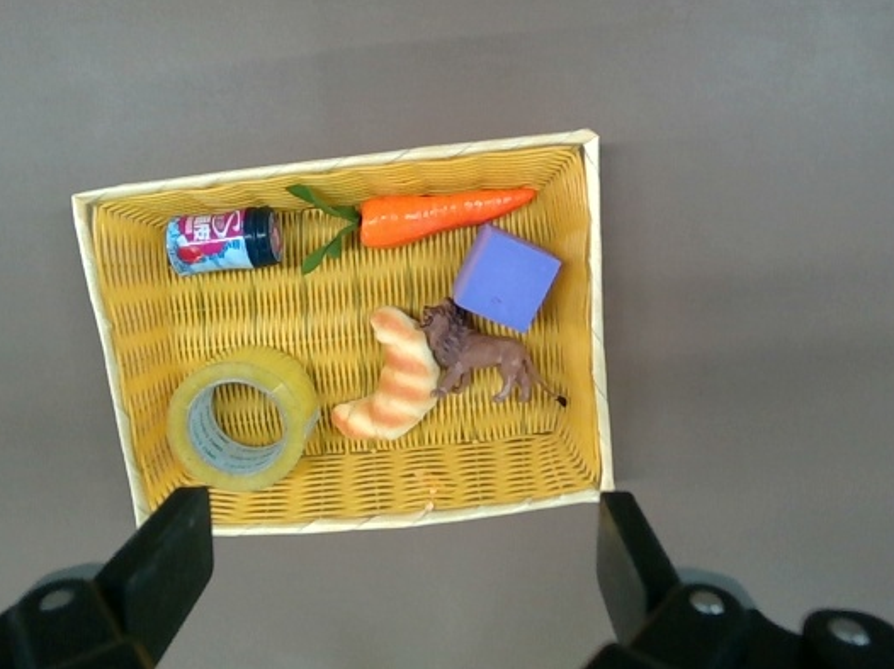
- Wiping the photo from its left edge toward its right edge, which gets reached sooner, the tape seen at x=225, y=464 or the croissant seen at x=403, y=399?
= the tape
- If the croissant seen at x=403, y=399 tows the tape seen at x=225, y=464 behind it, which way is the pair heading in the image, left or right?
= right
